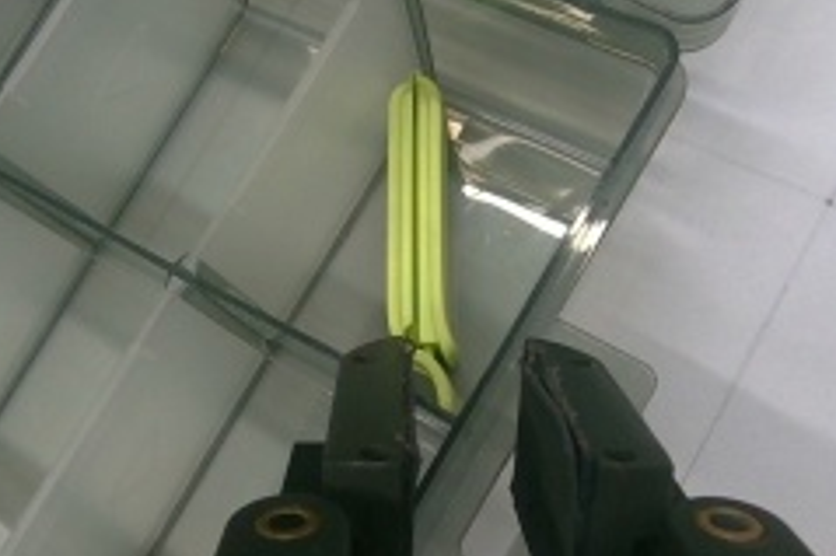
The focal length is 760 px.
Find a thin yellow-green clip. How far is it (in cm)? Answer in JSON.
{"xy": [424, 211], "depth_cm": 13.8}
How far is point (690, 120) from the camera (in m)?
0.15
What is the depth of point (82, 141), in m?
0.15
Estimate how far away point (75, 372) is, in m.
0.16
